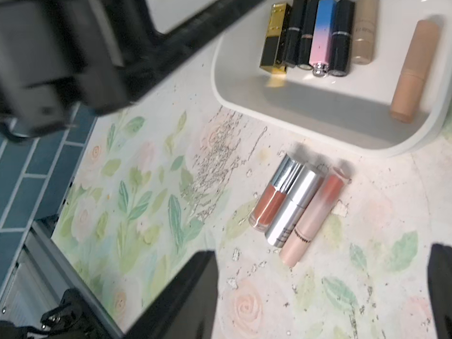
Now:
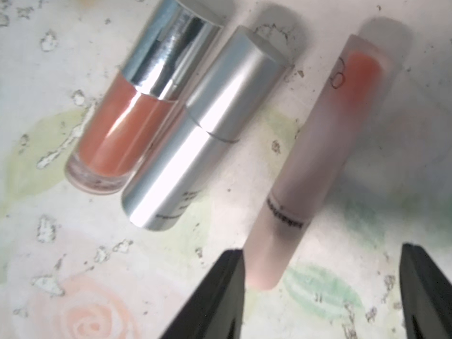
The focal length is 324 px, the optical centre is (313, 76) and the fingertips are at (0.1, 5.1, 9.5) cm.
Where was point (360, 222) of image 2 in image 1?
[356, 255]
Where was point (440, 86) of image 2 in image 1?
[386, 189]
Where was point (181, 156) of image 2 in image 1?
[286, 214]
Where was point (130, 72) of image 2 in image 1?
[273, 181]
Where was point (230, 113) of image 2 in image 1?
[304, 195]
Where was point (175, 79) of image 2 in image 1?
[287, 184]
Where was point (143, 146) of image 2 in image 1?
[275, 212]
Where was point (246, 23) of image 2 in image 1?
[312, 162]
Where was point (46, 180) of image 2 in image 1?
[239, 231]
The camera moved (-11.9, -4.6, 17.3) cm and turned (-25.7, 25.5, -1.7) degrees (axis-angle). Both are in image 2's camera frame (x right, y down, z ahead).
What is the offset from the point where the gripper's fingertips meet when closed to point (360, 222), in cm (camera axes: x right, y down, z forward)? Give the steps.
In image 1: (356, 255)
Lens distortion: small
Without the rotation = (356, 255) rotated by (25.7, -25.5, 1.7) degrees = (207, 95)
Disparity in x = 207 - 360 = -153 px
Pixels from centre = 207 - 313 = -106 px
Depth = (focal length · move right - pixels from centre · move ahead) / disparity = (324 · (-11.9) - (-106) · 17.3) / (-153) = (-3855.6 - (-1833.8)) / (-153) = -2021.8 / (-153) = 13.2 cm
Right of the camera ≈ 1.9 cm
Down from the camera ≈ 5.6 cm
Offset = (right, down, depth) - fingertips = (1.9, 5.6, 13.2) - (0.1, 5.1, 9.5) = (1.8, 0.5, 3.7) cm
Would the fingertips close on that exact spot? no
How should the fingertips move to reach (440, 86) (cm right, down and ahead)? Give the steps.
In image 1: (386, 189)
Lens distortion: small
Without the rotation = (386, 189) rotated by (25.7, -25.5, 1.7) degrees = (236, 37)
Disparity in x = 236 - 440 = -204 px
Pixels from centre = 236 - 313 = -77 px
Depth = (focal length · move right - pixels from centre · move ahead) / disparity = (324 · (-11.9) - (-77) · 17.3) / (-204) = (-3855.6 - (-1332.1)) / (-204) = -2523.5 / (-204) = 12.4 cm
Right of the camera = (x - centre x) · depth / focal length = (440 - 313) · 12.4 / 324 = 4.9 cm
Down from the camera = (y - centre y) · depth / focal length = (86 - 76) · 12.4 / 324 = 0.4 cm
Offset = (right, down, depth) - fingertips = (4.9, 0.4, 12.4) - (0.1, 5.1, 9.5) = (4.8, -4.7, 2.9) cm
Would the fingertips close on that exact spot? no
